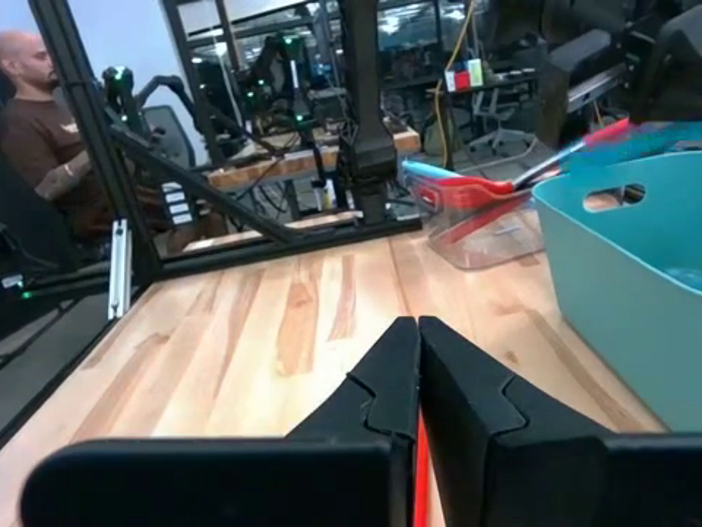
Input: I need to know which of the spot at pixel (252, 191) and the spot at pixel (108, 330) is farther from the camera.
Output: Of the two, the spot at pixel (252, 191) and the spot at pixel (108, 330), the farther is the spot at pixel (252, 191).
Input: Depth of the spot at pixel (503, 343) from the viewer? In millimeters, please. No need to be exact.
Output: The spot at pixel (503, 343) sits 411mm from the camera.
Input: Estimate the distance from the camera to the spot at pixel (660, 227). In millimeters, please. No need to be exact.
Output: The distance from the camera to the spot at pixel (660, 227) is 408mm.
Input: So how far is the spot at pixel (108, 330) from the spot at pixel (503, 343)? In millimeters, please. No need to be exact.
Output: Straight-line distance, the spot at pixel (108, 330) to the spot at pixel (503, 343): 491mm.
